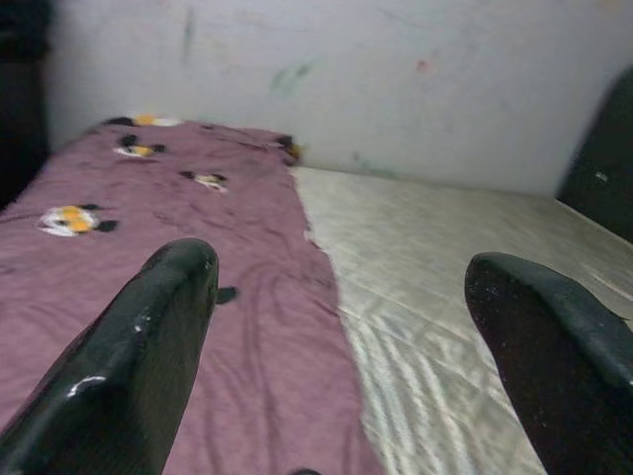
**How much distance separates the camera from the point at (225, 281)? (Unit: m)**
0.69

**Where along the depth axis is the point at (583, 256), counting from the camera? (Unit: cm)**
115

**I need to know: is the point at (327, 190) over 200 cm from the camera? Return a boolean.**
False

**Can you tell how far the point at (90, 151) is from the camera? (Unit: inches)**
40

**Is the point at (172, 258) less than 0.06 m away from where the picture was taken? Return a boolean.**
False

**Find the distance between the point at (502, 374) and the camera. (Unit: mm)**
87

